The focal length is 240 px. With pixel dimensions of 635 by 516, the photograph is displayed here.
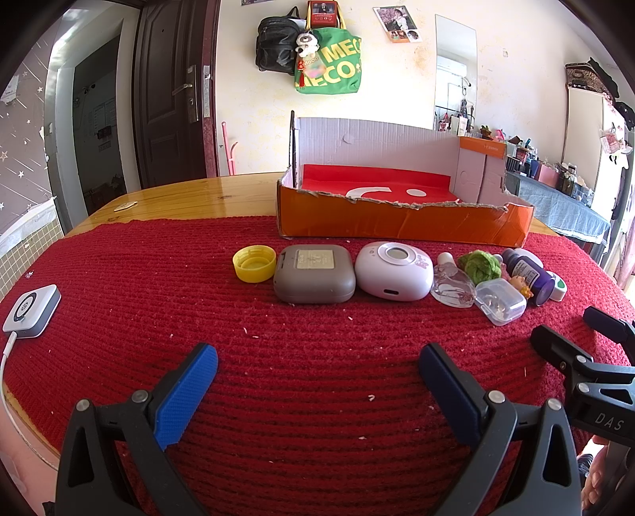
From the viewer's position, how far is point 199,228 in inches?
8.77

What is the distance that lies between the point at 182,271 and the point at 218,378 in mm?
99

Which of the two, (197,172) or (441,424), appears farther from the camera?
(197,172)

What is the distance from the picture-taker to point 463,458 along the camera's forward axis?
0.063 metres

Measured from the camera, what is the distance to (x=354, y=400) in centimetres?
9.2

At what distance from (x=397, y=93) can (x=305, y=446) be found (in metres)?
1.636

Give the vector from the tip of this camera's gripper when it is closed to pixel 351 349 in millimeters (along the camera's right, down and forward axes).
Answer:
(16, 1, -16)

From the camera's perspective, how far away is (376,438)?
0.077 m

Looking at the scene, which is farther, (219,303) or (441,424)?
(219,303)

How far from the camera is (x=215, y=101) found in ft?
2.950

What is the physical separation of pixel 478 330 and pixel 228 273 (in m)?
0.168

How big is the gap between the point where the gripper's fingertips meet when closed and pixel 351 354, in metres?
0.025

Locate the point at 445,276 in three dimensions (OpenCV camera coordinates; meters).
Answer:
(0.089, 0.001, 0.153)

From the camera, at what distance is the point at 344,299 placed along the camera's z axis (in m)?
0.136

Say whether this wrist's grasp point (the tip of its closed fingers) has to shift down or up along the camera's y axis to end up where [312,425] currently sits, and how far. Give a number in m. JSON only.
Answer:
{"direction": "down", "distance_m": 0.024}

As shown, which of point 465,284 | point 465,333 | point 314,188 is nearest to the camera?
point 465,333

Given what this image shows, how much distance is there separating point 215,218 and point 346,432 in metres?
0.242

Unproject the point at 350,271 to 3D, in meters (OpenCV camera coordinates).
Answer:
(0.019, -0.002, 0.140)

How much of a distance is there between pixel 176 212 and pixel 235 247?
0.167m

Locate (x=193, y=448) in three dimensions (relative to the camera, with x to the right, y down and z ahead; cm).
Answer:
(-4.9, 6.9, 6.9)

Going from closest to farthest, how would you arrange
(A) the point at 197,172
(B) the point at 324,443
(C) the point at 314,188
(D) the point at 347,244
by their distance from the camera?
(B) the point at 324,443 → (D) the point at 347,244 → (C) the point at 314,188 → (A) the point at 197,172

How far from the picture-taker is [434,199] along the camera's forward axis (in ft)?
1.084

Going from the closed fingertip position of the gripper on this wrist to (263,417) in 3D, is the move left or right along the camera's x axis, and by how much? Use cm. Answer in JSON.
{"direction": "left", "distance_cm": 2.2}

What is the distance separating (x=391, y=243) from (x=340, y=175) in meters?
0.259

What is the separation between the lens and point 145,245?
196mm

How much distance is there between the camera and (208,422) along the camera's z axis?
8.0 centimetres

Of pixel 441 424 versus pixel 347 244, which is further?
pixel 347 244
